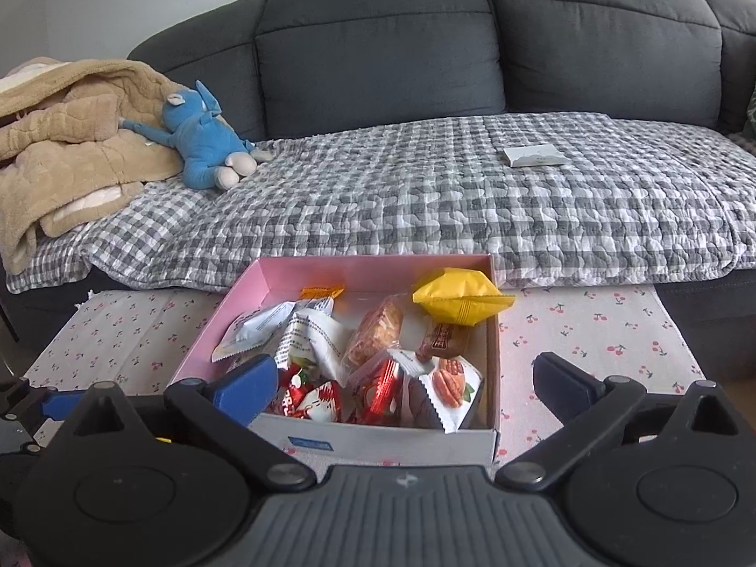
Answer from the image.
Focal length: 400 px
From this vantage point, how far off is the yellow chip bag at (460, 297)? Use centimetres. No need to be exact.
29

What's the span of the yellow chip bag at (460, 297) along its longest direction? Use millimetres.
75

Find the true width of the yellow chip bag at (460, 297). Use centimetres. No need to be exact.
4

